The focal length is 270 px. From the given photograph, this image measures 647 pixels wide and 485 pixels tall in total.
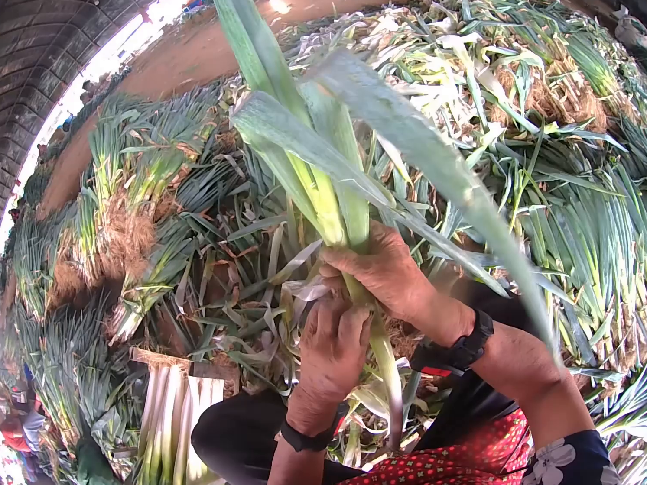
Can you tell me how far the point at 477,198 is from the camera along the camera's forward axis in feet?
0.502

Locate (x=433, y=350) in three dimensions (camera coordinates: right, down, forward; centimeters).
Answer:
(13.4, 13.2, 28.6)

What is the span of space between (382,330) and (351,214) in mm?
151

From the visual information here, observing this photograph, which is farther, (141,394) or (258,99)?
(141,394)

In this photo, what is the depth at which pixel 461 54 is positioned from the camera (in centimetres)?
76.2

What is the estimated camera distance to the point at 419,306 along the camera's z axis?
0.243 m

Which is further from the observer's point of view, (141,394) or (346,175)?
(141,394)

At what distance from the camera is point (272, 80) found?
10.24 inches

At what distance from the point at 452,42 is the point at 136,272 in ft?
5.542

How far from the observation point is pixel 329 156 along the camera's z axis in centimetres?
23.4

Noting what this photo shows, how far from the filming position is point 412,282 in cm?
24.5

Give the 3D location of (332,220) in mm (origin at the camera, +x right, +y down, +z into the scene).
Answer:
(9, -24, 288)

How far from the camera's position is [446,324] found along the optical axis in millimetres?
236

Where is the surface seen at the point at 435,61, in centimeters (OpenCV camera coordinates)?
(43.3, -70.3, 78.6)

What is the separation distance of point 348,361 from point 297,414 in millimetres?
111

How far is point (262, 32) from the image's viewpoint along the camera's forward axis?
0.242m

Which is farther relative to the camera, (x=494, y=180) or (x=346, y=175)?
(x=494, y=180)

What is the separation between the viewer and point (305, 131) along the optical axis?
232mm

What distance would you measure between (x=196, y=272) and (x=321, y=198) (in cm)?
96.4

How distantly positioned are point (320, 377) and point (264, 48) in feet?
1.255

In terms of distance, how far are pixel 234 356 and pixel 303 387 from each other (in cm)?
47.8
